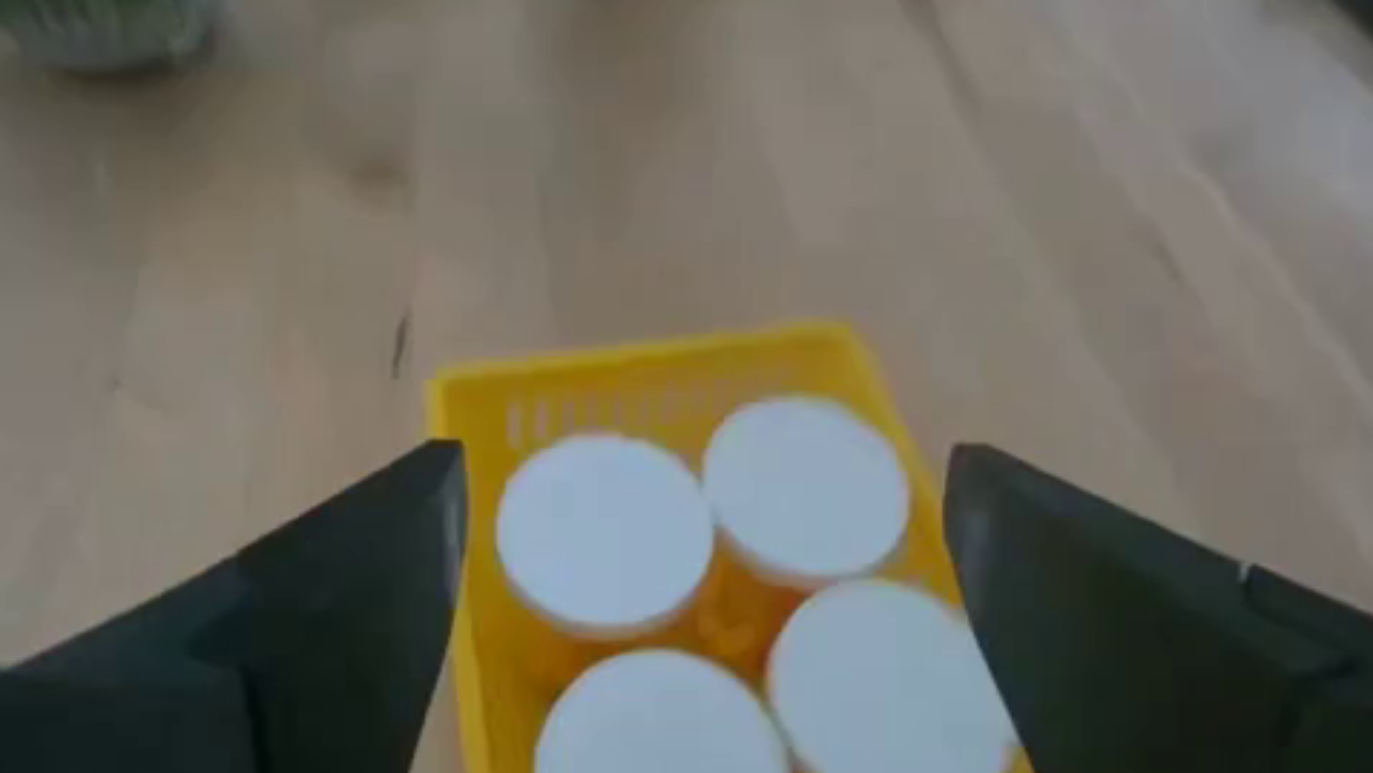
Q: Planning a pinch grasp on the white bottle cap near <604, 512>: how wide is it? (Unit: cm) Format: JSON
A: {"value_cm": 4.4}
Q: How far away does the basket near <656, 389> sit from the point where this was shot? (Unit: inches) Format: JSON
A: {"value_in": 9.5}
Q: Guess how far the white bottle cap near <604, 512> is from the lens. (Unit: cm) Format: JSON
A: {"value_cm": 19.3}
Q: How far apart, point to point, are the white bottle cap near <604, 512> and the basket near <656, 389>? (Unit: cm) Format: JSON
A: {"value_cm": 5.5}
